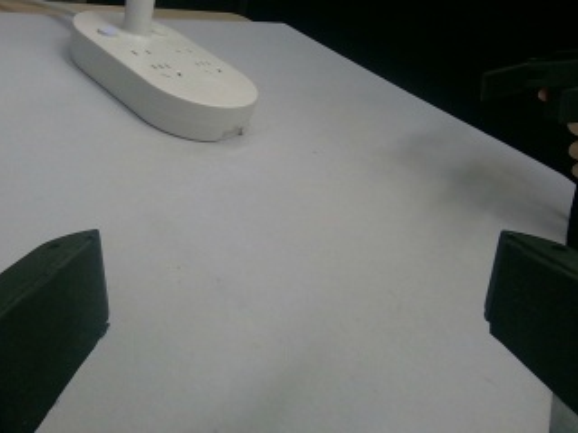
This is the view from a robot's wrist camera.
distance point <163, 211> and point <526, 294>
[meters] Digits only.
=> 0.182
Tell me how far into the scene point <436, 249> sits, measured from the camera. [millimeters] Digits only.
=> 292
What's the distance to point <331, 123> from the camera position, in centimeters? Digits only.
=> 39.9
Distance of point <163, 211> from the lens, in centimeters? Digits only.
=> 21.7
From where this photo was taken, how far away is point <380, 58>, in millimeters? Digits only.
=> 673
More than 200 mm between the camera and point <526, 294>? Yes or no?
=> no
